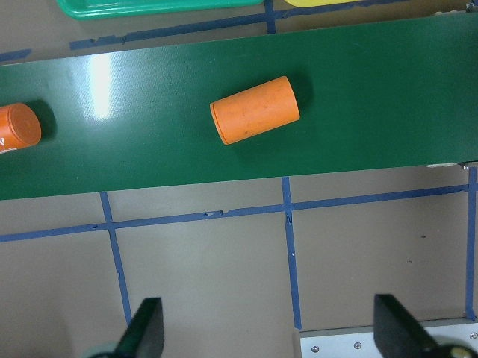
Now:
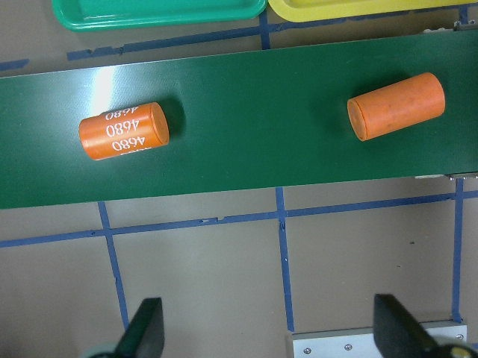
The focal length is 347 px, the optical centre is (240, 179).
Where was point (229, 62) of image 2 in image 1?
[234, 47]
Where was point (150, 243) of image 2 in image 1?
[153, 237]
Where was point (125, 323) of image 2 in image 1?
[127, 320]
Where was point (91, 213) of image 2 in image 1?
[94, 206]
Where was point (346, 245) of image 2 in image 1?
[355, 239]
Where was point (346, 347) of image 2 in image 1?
[355, 345]
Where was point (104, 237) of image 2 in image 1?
[107, 231]
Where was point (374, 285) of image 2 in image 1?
[384, 281]
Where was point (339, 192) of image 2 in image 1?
[347, 184]
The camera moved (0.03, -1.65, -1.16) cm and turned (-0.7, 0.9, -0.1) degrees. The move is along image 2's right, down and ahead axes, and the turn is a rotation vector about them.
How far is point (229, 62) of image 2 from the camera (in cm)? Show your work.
Match in image 1: (234, 47)
Lens distortion: small
With the camera's turn undone = (234, 47) rotated by (0.7, -0.9, 0.1) degrees = (229, 42)
Shift in y = 42 − 62 = -20 px
Pixels from centre = 42 − 179 = -137 px
Depth = (focal length × move down − pixels from centre × move ahead) ÷ shift = (347 × (-1.65) − (-137) × (-1.16)) ÷ (-20) = (-572.55 − 158.92) ÷ (-20) = -731.47 ÷ (-20) = 36.6 cm
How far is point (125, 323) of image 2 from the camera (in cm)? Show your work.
Match in image 1: (127, 320)
Lens distortion: small
With the camera's turn undone = (127, 320) rotated by (0.7, -0.9, 0.1) degrees = (121, 316)
Shift in y = 316 − 323 = -7 px, too small to triangulate
Depth by eye ≈ 52.6 cm
